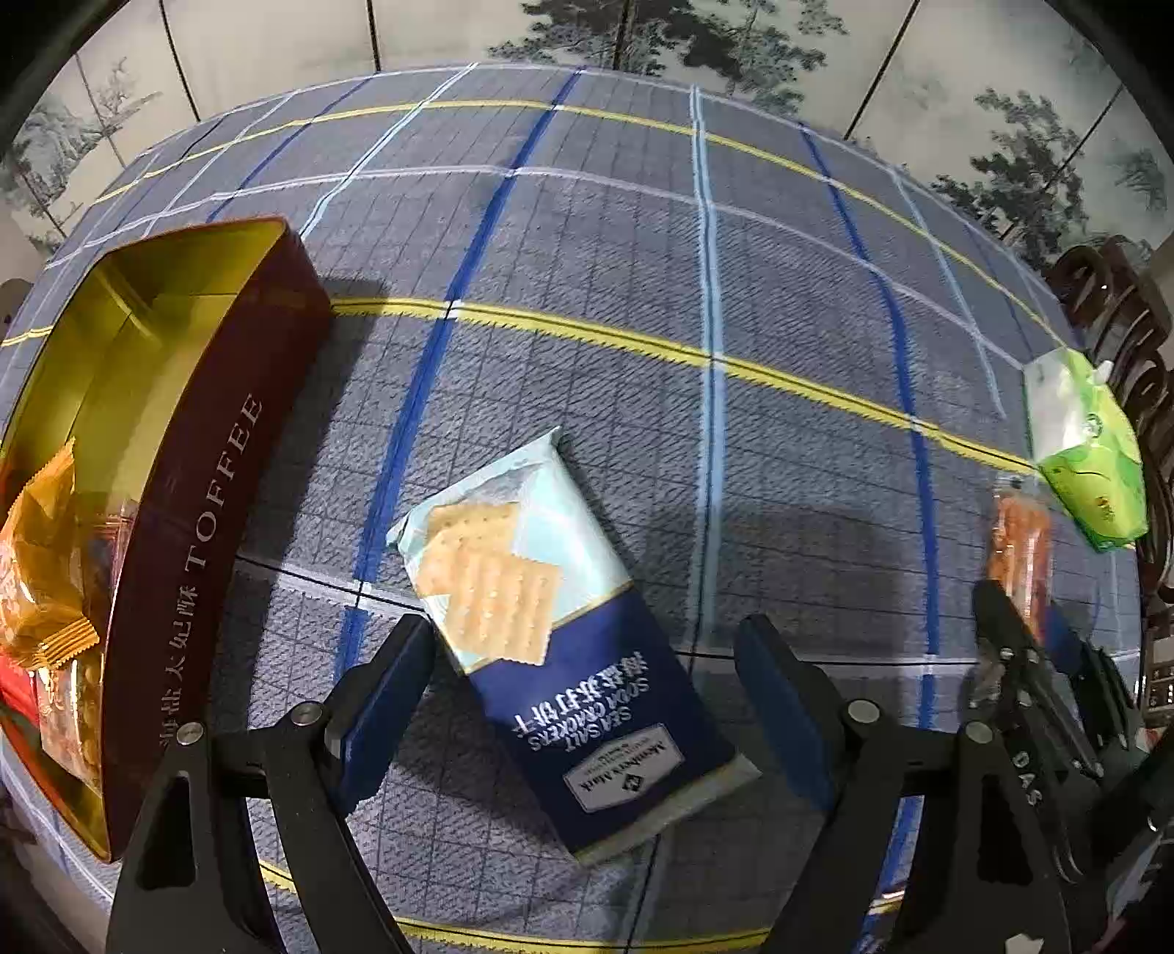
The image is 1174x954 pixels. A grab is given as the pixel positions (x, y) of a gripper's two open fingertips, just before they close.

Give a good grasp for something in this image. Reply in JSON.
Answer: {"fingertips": [[440, 716], [674, 593]]}

